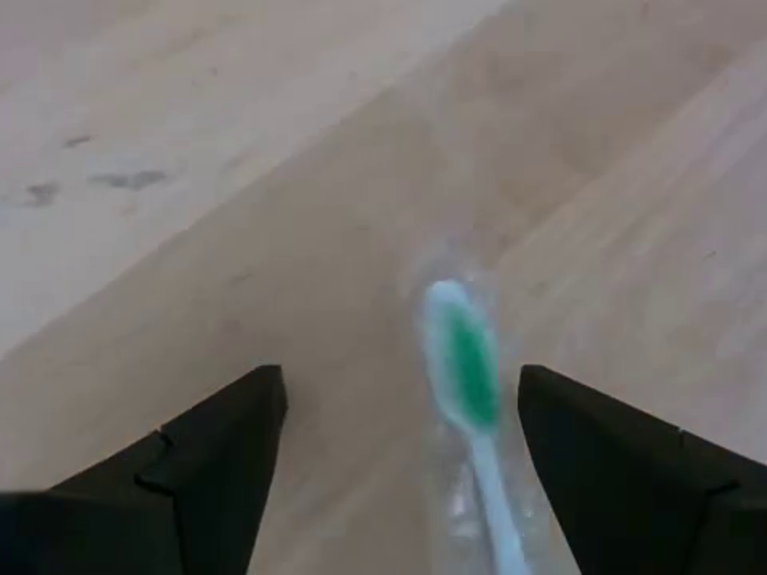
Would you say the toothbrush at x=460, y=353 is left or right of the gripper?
Right.

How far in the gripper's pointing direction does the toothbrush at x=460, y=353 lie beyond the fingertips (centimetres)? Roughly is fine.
~1 cm.

